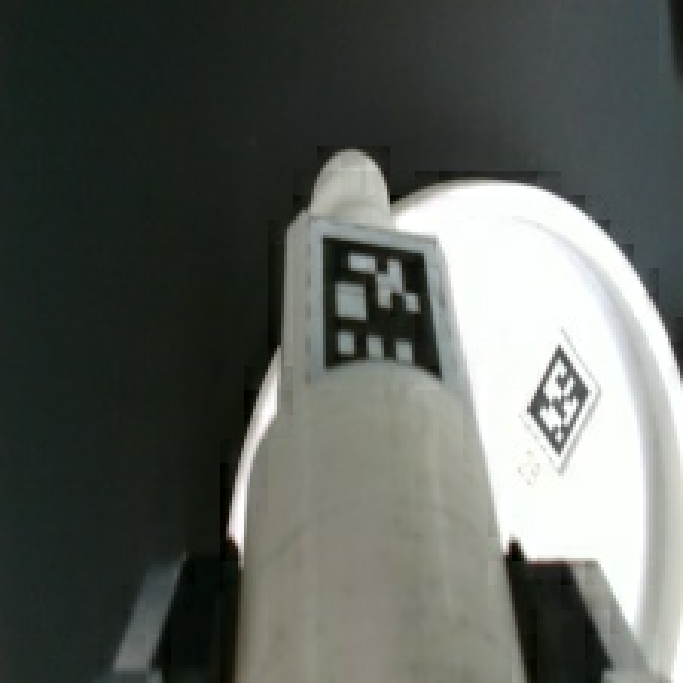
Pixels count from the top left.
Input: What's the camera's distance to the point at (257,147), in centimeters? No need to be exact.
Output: 18cm.
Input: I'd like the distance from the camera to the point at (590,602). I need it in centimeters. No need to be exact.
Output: 8cm.
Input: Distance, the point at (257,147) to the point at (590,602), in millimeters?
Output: 138mm.
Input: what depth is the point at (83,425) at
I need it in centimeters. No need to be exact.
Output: 18cm.
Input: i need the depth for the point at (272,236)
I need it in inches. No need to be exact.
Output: 7in.
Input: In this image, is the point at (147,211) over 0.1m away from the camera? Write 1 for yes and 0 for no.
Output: 1
